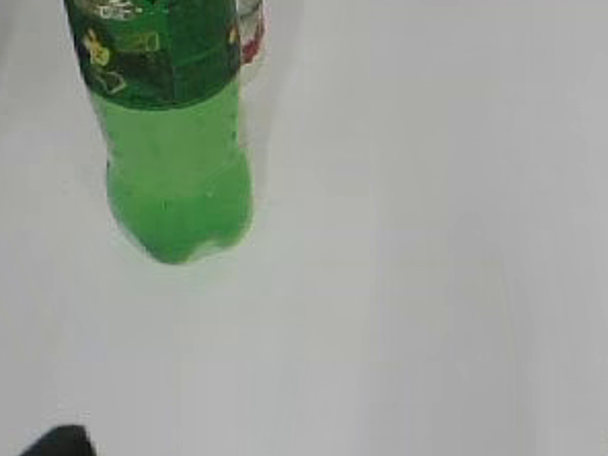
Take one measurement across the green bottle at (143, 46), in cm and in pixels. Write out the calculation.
True size: about 5.4 cm
Edge pixels: (76, 52), (236, 40)
Size in the image = sqrt((236 - 76)^2 + (52 - 40)^2) = 160 px
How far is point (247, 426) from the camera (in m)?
0.379
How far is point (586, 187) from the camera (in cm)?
45.9
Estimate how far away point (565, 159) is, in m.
0.469
